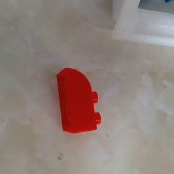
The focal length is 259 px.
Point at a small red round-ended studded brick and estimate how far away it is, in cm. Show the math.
Pixel: (76, 100)
Edge pixels: (75, 69), (82, 132)
Size in pixels = sqrt((82 - 75)^2 + (132 - 69)^2) = 63 px
Real size: about 4.6 cm
Distance from the camera = focal length * real size / size in pixels = 259 * 4.6 / 63 = 18.9 cm
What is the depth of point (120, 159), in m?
0.217
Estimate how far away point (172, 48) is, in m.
0.254
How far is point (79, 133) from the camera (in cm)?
21.4
